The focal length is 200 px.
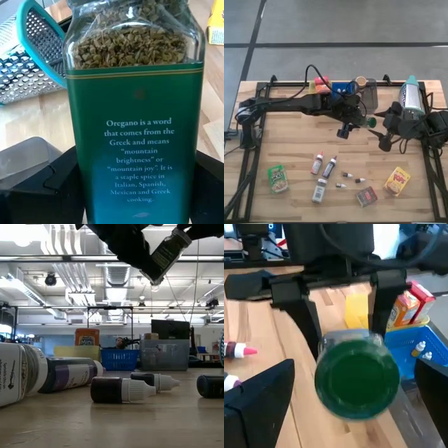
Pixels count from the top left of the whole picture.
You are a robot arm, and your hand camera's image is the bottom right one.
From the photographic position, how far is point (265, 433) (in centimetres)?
7.4

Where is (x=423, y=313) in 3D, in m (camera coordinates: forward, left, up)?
(0.468, -0.204, 0.053)

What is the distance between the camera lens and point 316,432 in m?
0.344

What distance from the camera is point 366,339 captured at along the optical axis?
106mm

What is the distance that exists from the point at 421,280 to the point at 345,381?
2.667 meters

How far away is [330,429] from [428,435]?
0.157m

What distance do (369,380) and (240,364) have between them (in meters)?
0.362

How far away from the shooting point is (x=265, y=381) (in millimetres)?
79

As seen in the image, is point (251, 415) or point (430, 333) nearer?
point (251, 415)

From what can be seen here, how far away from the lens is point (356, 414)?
10.7 centimetres

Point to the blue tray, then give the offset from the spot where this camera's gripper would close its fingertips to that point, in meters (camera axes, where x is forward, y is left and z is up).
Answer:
(401, 353), offset (0.378, -0.143, -0.025)

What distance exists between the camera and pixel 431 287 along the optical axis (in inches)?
93.66

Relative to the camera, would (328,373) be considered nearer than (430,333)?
Yes

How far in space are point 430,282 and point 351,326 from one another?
7.732 ft

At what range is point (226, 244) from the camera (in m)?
0.669

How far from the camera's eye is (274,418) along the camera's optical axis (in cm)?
8.0

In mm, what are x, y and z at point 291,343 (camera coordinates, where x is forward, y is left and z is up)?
(454, 100, -17)

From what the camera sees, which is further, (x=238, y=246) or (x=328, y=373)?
(x=238, y=246)
